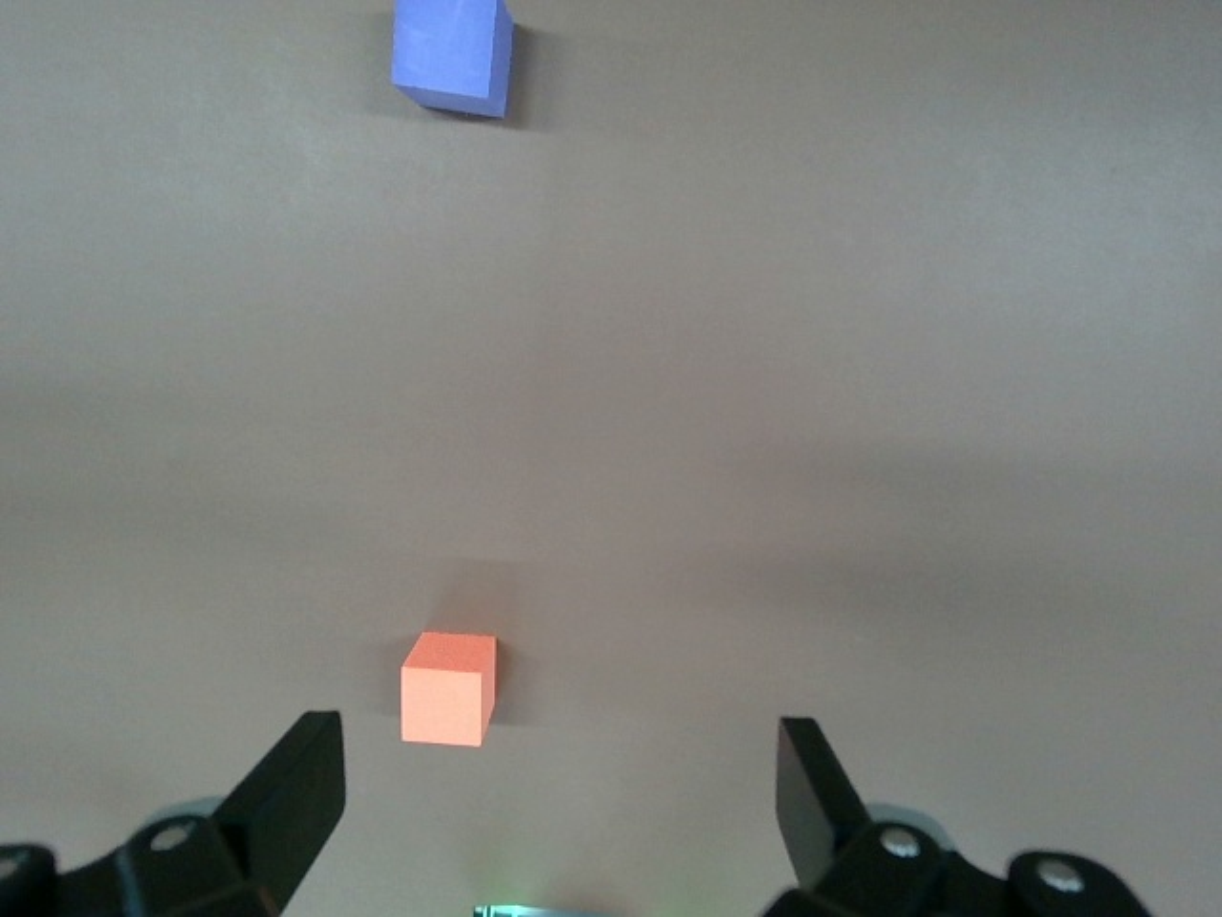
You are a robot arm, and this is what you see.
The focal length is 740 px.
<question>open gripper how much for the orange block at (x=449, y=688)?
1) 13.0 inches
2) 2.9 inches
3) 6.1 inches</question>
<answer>2)</answer>
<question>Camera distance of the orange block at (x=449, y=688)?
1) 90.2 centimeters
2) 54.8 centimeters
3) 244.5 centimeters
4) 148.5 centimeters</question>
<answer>2)</answer>
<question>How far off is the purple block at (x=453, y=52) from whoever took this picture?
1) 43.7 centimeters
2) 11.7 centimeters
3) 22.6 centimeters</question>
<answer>1)</answer>
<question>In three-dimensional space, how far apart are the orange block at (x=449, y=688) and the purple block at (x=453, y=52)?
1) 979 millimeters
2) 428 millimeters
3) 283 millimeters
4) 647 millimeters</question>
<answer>2)</answer>
